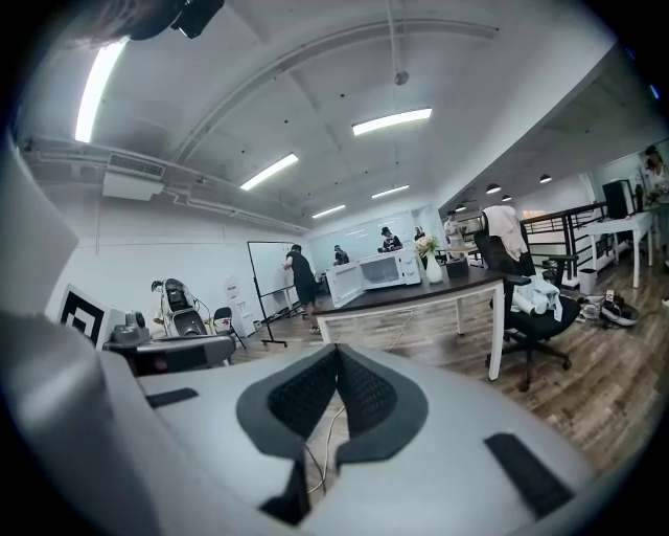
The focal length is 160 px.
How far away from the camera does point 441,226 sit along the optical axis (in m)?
5.276

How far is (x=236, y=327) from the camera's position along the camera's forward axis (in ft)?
10.038

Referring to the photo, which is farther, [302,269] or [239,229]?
[239,229]

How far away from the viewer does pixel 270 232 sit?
4820 millimetres

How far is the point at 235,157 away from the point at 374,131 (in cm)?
316.8

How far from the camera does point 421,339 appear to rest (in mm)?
1579

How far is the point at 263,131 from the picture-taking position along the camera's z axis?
2.260 metres

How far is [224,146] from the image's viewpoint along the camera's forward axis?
2.195m

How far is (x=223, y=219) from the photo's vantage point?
3367 millimetres

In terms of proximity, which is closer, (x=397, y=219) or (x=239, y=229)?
(x=239, y=229)

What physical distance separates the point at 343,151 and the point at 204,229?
386.9 cm

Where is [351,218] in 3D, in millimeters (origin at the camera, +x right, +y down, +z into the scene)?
(561, -1857, 5832)

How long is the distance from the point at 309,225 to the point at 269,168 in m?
3.856

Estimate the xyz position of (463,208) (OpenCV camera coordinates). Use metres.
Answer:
(5.240, -2.412, 5.289)

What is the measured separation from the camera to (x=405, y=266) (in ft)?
3.393

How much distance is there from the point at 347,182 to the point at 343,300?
550.3 cm

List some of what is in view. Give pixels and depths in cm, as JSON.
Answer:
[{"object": "microwave", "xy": [382, 272], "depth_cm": 119.9}]

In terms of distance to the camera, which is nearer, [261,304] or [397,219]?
[261,304]
